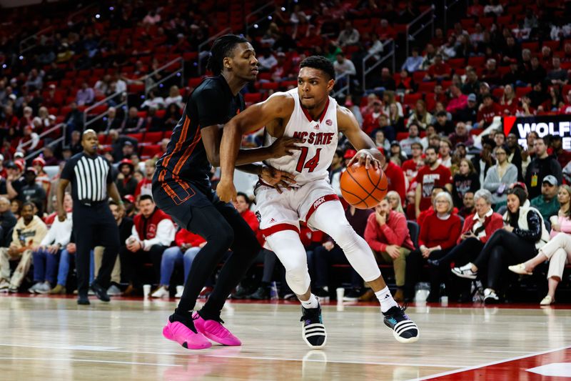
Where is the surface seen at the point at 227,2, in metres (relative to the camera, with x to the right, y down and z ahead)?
(-1.51, -4.87, 20.95)

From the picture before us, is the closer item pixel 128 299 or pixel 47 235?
pixel 128 299

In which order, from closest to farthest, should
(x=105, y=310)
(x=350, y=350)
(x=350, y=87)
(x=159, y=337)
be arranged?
1. (x=350, y=350)
2. (x=159, y=337)
3. (x=105, y=310)
4. (x=350, y=87)

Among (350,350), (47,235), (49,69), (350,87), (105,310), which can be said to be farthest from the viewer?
(49,69)

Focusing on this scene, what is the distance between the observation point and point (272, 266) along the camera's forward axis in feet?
31.7

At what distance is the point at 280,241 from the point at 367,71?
11.5m

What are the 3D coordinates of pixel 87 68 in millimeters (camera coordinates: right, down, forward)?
(-5129, -3142, 20922)

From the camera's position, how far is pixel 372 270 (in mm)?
4387

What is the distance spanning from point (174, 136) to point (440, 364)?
2.00 meters

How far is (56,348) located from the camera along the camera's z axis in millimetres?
4270

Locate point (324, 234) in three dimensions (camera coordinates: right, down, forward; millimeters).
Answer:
(467, 522, 9695)

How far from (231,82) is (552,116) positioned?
6138 mm

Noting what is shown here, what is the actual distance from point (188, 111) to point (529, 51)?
32.6 ft

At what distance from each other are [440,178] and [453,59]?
5.20m

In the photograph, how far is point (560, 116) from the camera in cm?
961

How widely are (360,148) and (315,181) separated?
12.2 inches

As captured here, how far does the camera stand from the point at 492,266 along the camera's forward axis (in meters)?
8.38

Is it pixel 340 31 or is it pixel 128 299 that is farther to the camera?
pixel 340 31

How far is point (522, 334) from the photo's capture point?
16.1ft

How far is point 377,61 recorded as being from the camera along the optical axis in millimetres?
15898

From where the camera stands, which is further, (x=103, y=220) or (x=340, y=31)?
(x=340, y=31)

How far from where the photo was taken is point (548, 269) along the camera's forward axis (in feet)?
27.2

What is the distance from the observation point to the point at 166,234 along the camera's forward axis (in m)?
10.5
